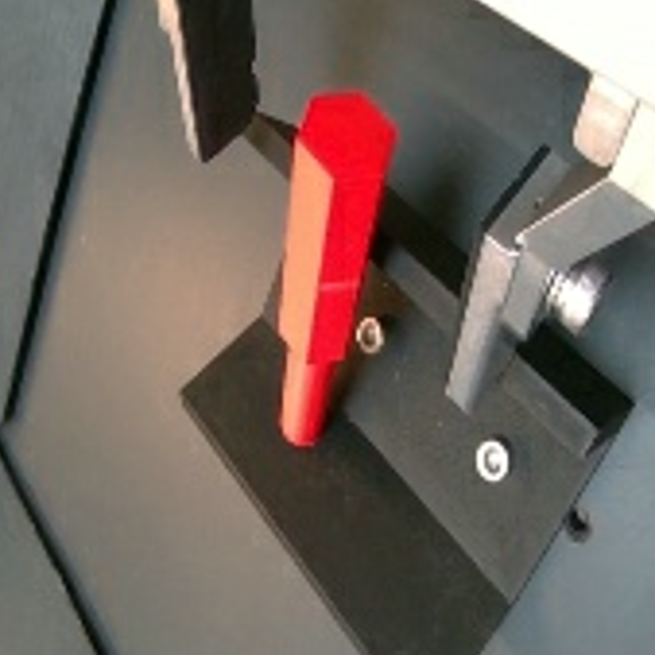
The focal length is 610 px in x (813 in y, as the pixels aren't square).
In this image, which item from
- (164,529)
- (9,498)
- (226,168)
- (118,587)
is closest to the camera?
(226,168)

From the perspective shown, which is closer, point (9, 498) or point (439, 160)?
point (439, 160)

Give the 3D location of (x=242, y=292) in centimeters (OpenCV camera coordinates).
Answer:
(-3.6, -1.1, 25.3)

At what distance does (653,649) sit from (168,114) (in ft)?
0.791

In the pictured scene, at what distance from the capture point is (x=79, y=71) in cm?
30.0

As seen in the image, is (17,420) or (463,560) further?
(17,420)

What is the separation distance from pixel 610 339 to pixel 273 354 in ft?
0.376

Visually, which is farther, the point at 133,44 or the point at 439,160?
the point at 133,44

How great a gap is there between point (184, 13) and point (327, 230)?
51mm

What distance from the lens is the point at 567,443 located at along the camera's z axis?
134mm

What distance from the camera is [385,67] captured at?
0.213 m

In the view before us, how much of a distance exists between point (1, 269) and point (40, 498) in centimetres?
10.2

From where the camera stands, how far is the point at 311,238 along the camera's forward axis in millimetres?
141

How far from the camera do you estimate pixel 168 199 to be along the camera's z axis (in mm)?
278

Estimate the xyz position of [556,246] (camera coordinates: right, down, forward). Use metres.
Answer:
(0.035, -0.009, 0.095)

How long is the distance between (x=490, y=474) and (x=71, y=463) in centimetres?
24.2

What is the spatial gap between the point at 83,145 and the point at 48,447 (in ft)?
0.429

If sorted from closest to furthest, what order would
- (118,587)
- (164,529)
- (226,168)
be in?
(226,168) → (164,529) → (118,587)

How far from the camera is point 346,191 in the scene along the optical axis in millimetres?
129

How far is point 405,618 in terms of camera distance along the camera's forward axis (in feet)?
0.592

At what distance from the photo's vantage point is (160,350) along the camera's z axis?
0.282m

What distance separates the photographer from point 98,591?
1.033ft

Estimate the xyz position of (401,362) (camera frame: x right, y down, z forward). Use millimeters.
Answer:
(24, 9, 203)
